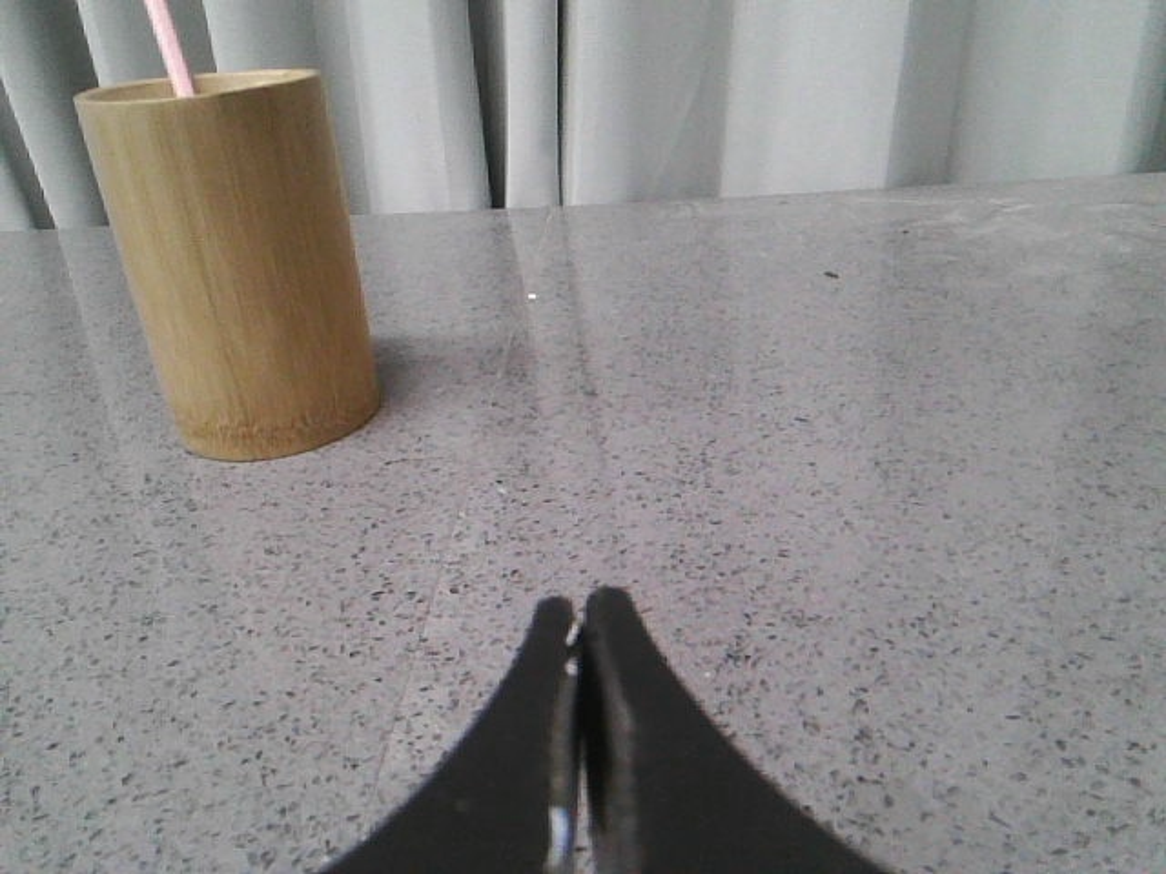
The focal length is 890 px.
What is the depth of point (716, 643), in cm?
23.0
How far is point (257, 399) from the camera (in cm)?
32.0
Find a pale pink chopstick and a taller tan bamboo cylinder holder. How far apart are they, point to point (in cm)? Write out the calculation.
Pale pink chopstick: at (168, 37), depth ≈ 32.9 cm
Taller tan bamboo cylinder holder: at (221, 177), depth ≈ 28.6 cm
Gap across the image ≈ 7.2 cm
Depth gap = 32.9 - 28.6 = 4.3 cm
Straight-line distance = sqrt(gap across the image^2 + depth gap^2) = sqrt(7.2^2 + 4.3^2) = 8.4 cm
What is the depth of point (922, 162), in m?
0.656
